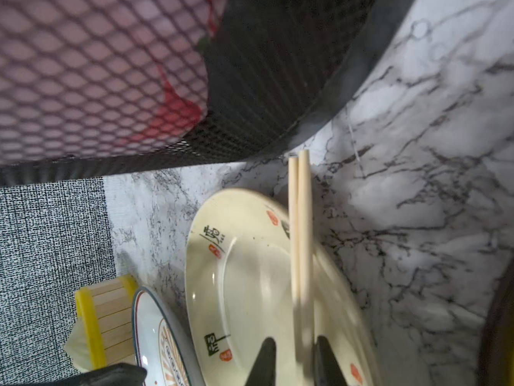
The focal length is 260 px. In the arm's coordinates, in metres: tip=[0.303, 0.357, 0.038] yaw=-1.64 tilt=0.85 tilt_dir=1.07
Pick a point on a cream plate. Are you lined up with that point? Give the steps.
Cream plate: pixel (238, 267)
Going straight down, the gripper lands at: (331, 330)
Error right in the image ~ -0.074 m
Error up in the image ~ 0.006 m
Image right, in the arm's axes = (cos(yaw), sin(yaw)) = (cos(-1.64), sin(-1.64)) = (-0.069, -0.998)
Image up, in the arm's axes = (-sin(yaw), cos(yaw)) = (0.998, -0.069)
Move = error right * image right + error up * image up = -0.074 * (-0.069, -0.998) + 0.006 * (0.998, -0.069) = (0.011, 0.073) m
Goal = tip + move = (0.303, 0.357) + (0.011, 0.073) = (0.314, 0.430) m
Distance to move = sqrt(0.011**2 + 0.073**2) = 0.074 m
Lined up (within 0.02 m)? 0.074 >= 0.02, so no
